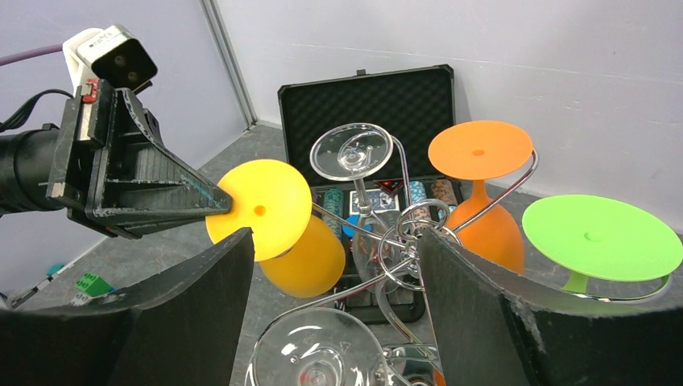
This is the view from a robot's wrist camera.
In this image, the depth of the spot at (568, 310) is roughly 0.062 m.
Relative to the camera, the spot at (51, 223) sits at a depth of 0.745 m.
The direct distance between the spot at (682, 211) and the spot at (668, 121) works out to 0.168 m.
